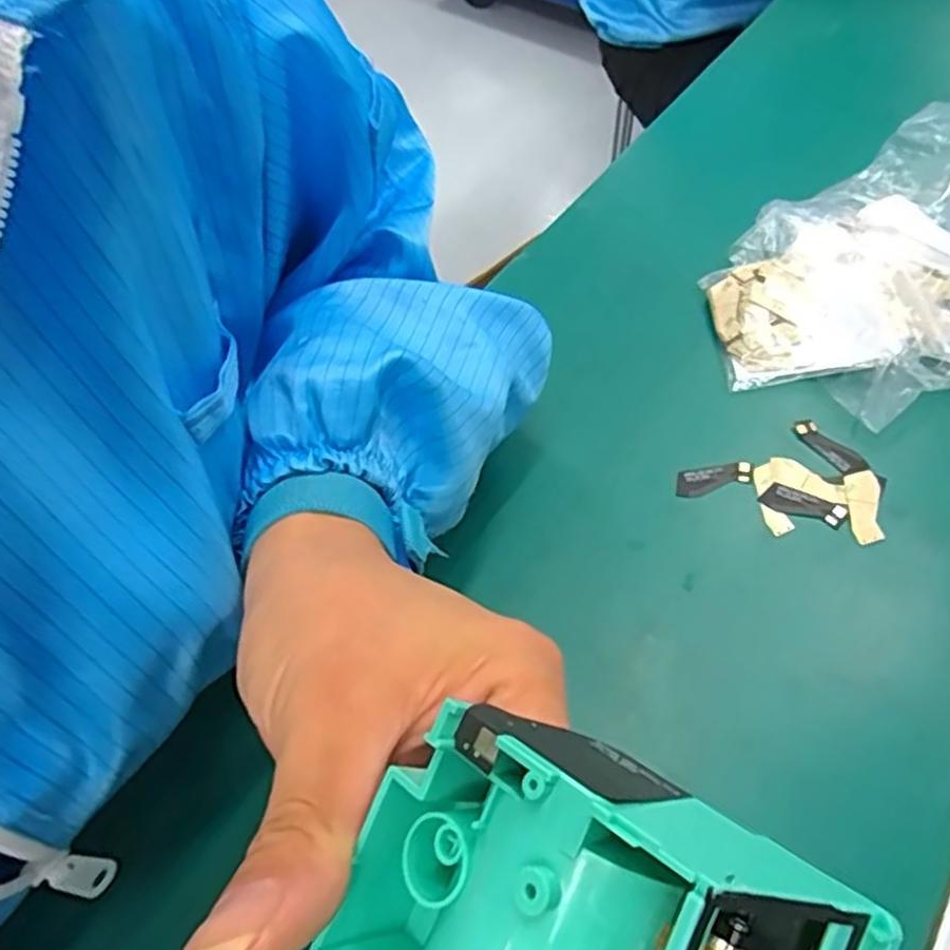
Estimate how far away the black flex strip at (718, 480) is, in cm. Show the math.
Edges: (675, 486), (752, 473)
True size ≈ 3.5 cm
Apparent size = √((752 - 675)² + (486 - 473)²) = 78 px
Focal length ≈ 750 px
Depth = focal length × true size / apparent size = 750 × 3.5 / 78 = 33.7 cm
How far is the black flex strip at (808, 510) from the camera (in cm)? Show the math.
Edges: (760, 494), (846, 521)
True size ≈ 4.0 cm
Apparent size = √((846 - 760)² + (521 - 494)²) = 90 px
Depth = focal length × true size / apparent size = 750 × 4.0 / 90 = 33.3 cm
